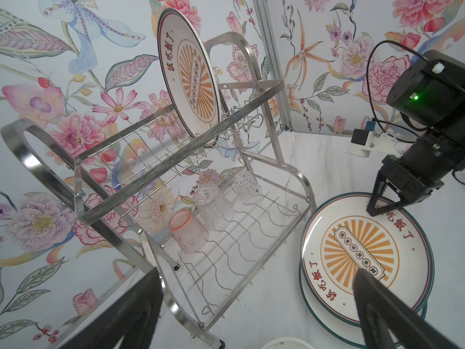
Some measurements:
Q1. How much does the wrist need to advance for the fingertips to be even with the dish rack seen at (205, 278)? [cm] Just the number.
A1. 25.2

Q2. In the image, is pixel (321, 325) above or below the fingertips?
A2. below

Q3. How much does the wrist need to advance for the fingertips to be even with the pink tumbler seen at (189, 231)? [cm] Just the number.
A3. 28.3

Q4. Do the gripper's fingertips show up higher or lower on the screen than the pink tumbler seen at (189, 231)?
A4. lower

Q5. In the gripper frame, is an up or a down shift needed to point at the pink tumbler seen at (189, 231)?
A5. down

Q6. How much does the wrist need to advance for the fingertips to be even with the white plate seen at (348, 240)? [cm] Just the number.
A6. 20.5

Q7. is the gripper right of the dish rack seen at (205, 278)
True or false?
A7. true

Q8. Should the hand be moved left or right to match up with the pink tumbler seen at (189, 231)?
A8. left

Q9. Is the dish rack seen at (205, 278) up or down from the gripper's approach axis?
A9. down

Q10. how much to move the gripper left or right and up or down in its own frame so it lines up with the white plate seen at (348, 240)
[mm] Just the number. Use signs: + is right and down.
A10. (+171, +184)

